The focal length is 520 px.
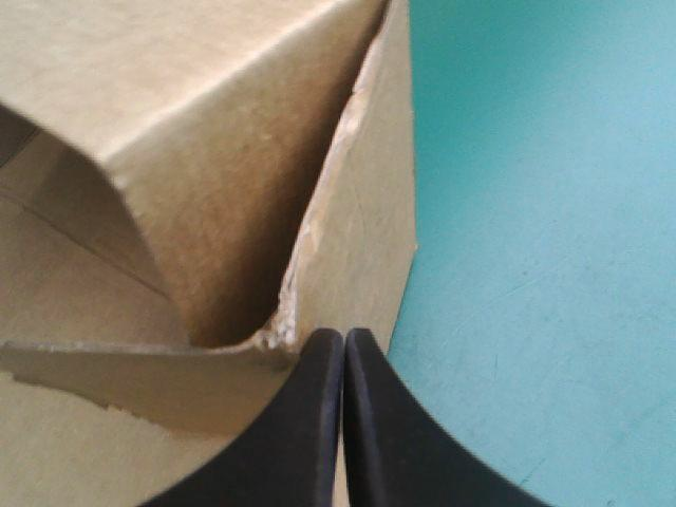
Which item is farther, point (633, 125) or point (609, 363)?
point (633, 125)

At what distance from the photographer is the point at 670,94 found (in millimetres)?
342

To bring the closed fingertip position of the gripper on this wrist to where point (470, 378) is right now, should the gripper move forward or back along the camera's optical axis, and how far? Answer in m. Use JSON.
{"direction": "forward", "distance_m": 0.147}

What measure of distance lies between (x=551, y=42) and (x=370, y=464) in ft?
1.225

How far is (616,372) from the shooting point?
26.5cm

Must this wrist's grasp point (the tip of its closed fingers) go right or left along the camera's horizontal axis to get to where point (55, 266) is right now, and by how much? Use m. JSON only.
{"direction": "left", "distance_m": 0.168}

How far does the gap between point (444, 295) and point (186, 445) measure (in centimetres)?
15.8

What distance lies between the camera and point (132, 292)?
0.998ft

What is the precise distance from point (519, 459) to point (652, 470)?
60mm

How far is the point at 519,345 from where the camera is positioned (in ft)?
0.902

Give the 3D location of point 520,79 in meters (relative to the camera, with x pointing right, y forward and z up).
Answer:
(0.125, 0.358, 0.102)

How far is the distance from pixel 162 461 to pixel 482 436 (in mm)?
161

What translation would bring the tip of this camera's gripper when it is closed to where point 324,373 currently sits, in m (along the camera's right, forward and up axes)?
(-0.003, -0.027, 0.006)

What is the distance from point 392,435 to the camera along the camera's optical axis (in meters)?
0.077

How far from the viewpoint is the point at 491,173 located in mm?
326

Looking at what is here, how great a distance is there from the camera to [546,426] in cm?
25.6

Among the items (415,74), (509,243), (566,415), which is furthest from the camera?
(415,74)

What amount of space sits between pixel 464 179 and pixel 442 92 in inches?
2.81

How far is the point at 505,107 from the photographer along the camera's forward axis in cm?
34.9

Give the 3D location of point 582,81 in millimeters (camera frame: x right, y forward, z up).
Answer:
(165, 352, 99)

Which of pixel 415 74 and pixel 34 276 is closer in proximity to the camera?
pixel 34 276

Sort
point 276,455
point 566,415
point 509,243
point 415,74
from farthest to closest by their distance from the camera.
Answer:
point 415,74 → point 509,243 → point 566,415 → point 276,455

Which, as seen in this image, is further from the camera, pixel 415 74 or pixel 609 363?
pixel 415 74

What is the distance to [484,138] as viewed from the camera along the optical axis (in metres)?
0.338

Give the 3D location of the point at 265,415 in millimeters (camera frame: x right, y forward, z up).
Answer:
(-11, 82, -29)

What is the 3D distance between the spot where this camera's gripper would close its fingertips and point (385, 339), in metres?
0.141

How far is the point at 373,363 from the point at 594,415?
0.207 meters
